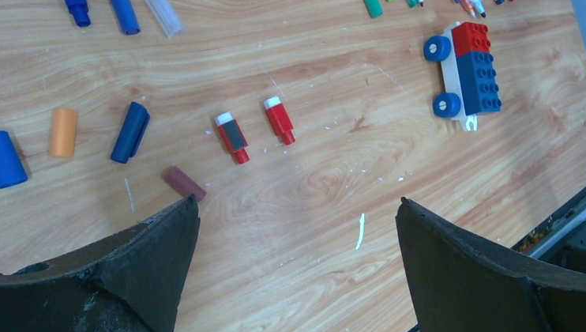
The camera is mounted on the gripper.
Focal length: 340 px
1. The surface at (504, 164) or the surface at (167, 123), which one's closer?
the surface at (167, 123)
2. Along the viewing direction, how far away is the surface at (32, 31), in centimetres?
approximately 22.2 cm
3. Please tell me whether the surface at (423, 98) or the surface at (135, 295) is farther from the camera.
the surface at (423, 98)
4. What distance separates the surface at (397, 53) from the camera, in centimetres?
approximately 36.1 cm
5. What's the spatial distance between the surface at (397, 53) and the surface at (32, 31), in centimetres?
approximately 31.4 cm
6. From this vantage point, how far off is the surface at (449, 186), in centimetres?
approximately 37.2 cm
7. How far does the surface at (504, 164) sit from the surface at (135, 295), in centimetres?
approximately 45.1 cm
